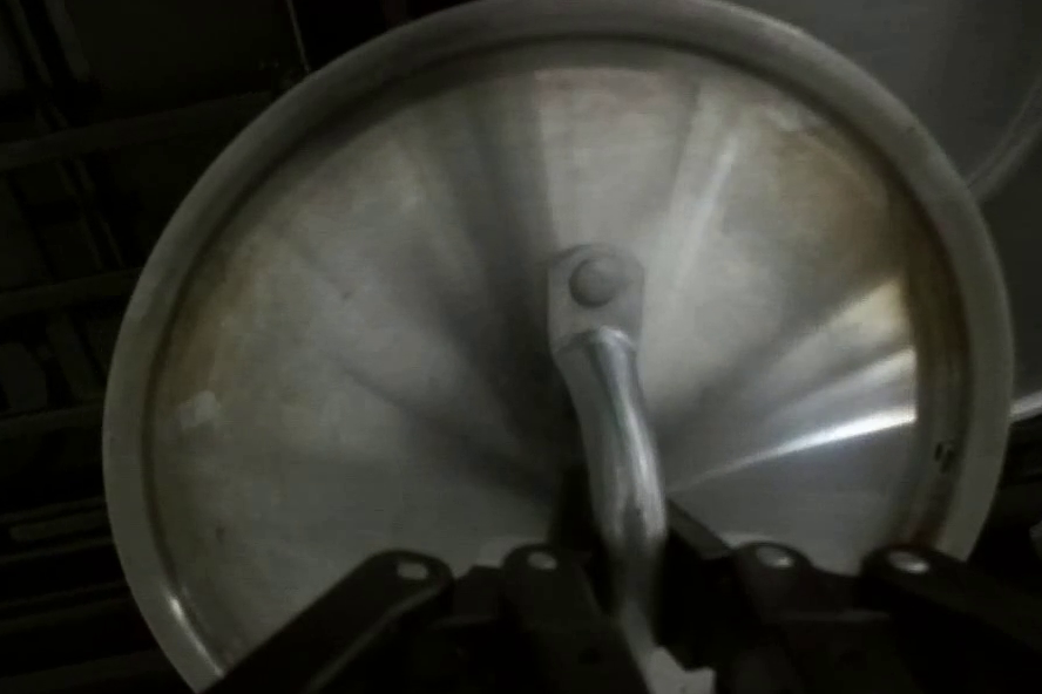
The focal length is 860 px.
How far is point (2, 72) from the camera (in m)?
0.307
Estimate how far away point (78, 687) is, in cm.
44.7
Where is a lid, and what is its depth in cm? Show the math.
Location: (338, 407)
Edge pixels: (109, 384), (985, 232)
Apparent size = √((985 - 109)² + (384 - 232)²) = 889 px
Actual size ≈ 17.3 cm
Depth = focal length · actual size / apparent size = 860 · 17.3 / 889 = 16.7 cm
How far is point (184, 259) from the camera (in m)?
0.167
